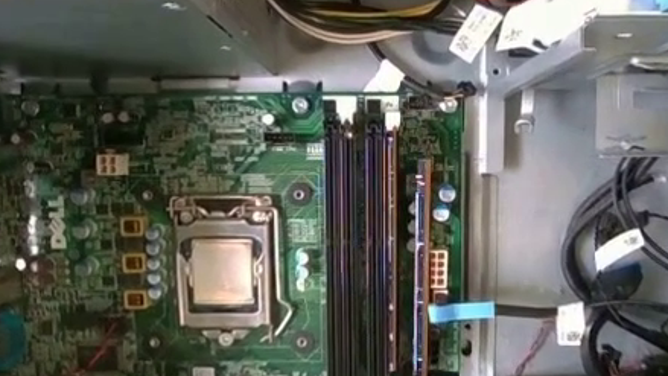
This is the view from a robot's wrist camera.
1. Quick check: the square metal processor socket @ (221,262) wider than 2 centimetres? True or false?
true
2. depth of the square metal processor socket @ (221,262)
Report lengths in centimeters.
29.7 centimetres
